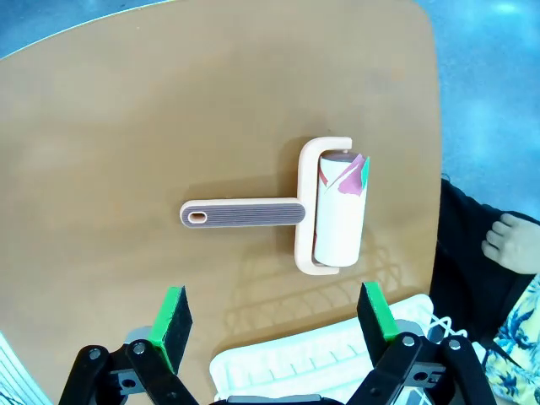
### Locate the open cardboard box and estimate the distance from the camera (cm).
Not found

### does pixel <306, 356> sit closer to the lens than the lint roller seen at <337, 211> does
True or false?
False

